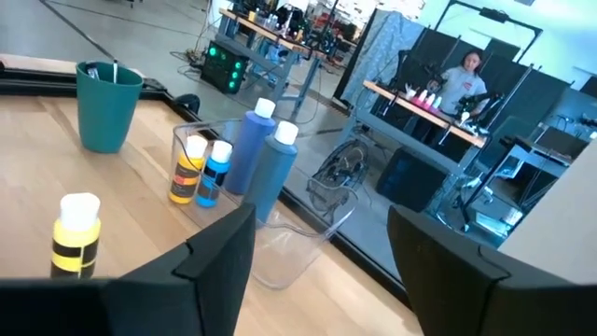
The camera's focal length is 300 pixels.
In a depth visualization where nearer surfaces are drawn brighter, which would appear darker, the yellow paint bottle located at (77, 225) or the teal cup? -> The teal cup.
If something moved straight from the lens to each object at the same pace, which trip, to the yellow paint bottle located at (77, 225) or the teal cup, would be quicker? -> The yellow paint bottle.
If y counts upward from the bottom of the image, does max(y of the yellow paint bottle located at (77, 225), y of the teal cup) equal the y of the yellow paint bottle located at (77, 225)? -> No.
